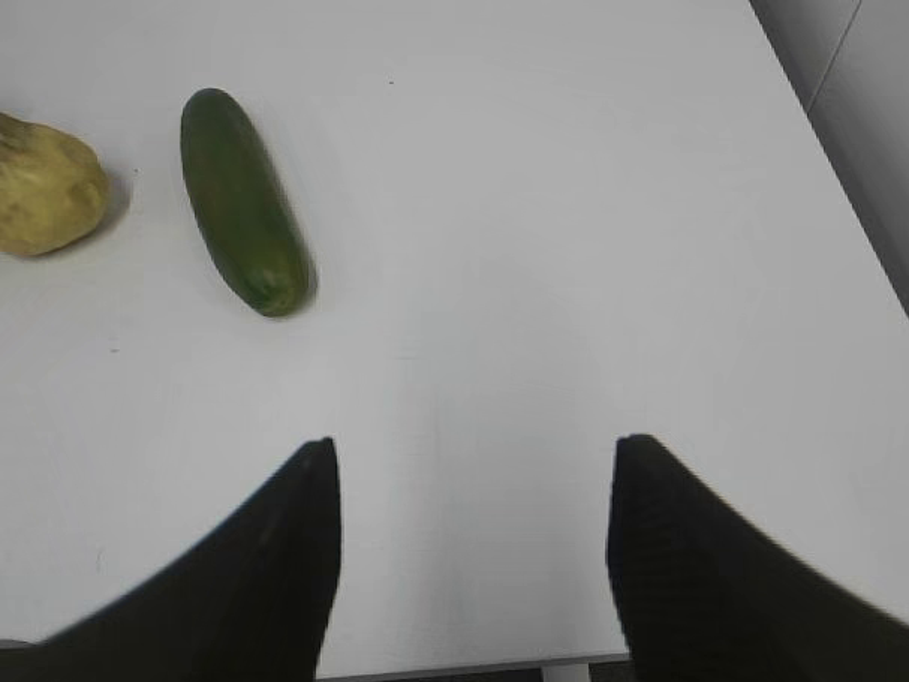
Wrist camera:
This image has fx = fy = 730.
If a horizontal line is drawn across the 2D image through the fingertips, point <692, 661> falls below it.
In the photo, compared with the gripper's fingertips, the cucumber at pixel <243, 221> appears higher.
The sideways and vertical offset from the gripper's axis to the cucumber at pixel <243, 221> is 12cm to the left and 4cm down.
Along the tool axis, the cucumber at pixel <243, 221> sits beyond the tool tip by 29cm.
